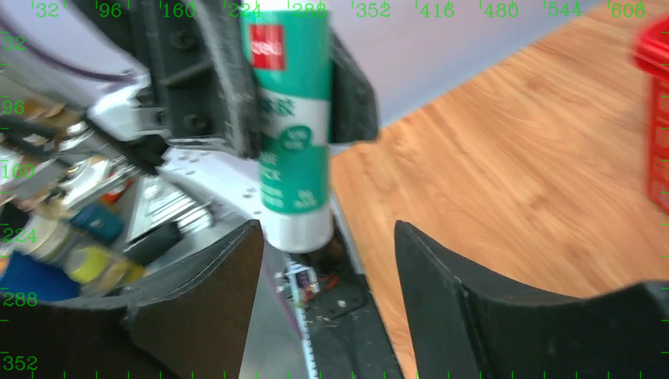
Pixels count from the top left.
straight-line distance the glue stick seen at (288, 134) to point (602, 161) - 57.6 centimeters
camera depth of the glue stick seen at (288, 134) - 7.9 centimeters
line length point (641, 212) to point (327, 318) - 45.0 centimeters
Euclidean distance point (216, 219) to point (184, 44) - 72.7 centimeters
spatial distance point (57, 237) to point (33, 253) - 14.4 centimeters
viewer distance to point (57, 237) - 216.8 centimeters
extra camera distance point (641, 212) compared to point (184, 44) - 30.2 centimeters
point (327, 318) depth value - 52.9 centimeters
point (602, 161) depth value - 48.7 centimeters
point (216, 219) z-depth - 80.8 centimeters
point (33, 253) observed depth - 206.0 centimeters
